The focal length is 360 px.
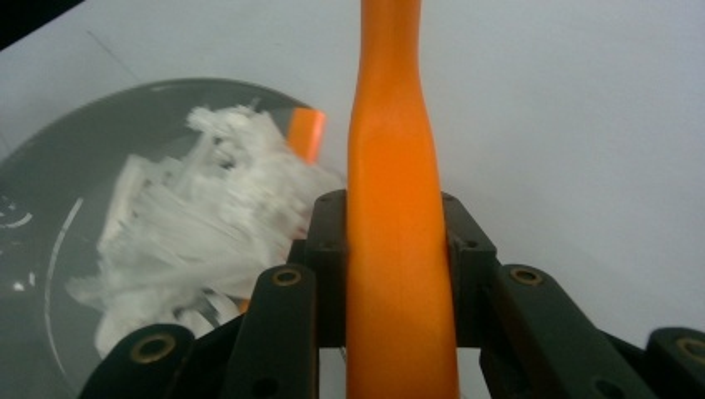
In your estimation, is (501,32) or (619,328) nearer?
(619,328)

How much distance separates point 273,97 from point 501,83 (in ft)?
0.415

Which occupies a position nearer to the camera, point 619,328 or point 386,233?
point 386,233

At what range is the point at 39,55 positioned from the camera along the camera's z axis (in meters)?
0.283

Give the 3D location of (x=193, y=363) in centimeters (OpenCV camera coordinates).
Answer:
(-2.5, 2.6, 5.8)

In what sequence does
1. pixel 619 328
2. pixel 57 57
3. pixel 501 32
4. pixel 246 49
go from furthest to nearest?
1. pixel 57 57
2. pixel 246 49
3. pixel 501 32
4. pixel 619 328

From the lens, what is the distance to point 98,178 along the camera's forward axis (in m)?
0.204

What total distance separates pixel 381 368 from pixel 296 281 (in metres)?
0.023

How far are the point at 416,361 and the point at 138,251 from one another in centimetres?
16.0

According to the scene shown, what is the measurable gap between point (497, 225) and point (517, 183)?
0.023 meters

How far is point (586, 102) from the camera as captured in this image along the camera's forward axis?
0.582 ft

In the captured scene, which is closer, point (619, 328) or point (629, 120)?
point (619, 328)

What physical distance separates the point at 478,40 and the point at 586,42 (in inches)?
2.21

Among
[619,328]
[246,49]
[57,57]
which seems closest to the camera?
[619,328]

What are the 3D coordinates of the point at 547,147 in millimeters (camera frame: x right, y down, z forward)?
(93, -25, 170)

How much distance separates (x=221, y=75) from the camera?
0.768 ft

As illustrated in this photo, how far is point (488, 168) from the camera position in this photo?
0.170m

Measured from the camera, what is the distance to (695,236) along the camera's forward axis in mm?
139

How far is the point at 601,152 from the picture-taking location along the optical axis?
0.164 metres

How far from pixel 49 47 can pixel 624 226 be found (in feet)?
1.313

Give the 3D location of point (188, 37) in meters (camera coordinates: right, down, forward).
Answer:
(-0.118, -0.117, 0.260)

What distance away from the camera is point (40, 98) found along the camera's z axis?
257mm

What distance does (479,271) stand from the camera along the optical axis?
0.076 meters
